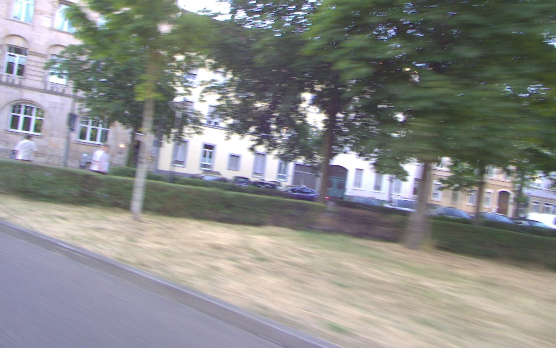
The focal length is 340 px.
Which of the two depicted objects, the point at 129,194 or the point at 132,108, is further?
the point at 132,108

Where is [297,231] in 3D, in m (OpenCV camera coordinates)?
(0.51, 1.45, 8.97)

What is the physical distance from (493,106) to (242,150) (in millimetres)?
27302

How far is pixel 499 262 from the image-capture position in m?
8.34

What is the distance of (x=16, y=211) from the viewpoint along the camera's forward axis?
6.58 meters

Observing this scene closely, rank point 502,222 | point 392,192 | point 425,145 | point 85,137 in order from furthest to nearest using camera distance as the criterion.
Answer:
point 392,192 > point 85,137 > point 502,222 > point 425,145

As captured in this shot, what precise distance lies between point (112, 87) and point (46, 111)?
56.3 feet

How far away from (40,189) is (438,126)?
9018 mm

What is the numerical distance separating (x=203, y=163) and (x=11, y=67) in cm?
1838

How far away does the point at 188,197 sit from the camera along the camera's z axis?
27.6ft

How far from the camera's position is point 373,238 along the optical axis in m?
9.09

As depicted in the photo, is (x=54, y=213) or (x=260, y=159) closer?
(x=54, y=213)

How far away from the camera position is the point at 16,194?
27.5 feet

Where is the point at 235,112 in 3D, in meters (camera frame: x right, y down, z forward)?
(-1.87, -2.61, 15.28)

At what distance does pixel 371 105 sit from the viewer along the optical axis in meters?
7.96

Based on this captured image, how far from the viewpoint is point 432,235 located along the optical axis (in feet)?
29.2

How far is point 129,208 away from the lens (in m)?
8.44

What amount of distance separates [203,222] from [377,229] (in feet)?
14.9

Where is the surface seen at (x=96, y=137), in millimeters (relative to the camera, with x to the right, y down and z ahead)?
(-17826, -3494, 34043)

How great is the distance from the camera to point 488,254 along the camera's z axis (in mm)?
8521

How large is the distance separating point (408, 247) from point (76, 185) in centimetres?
796

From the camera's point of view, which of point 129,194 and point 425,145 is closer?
point 425,145

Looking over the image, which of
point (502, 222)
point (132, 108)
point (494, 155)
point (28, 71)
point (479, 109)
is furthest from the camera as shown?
point (28, 71)
